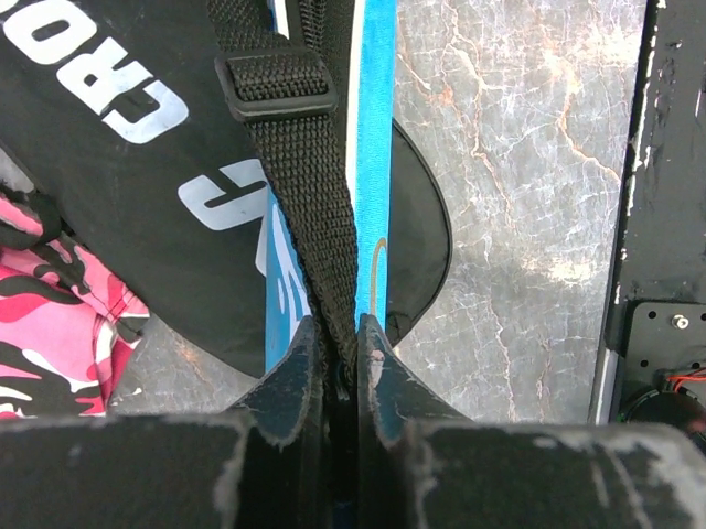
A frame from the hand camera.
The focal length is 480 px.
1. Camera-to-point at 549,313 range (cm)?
37.7 cm
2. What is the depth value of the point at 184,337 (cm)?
36.1 cm
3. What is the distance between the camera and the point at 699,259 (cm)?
36.2 cm
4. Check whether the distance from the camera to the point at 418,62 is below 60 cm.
Yes
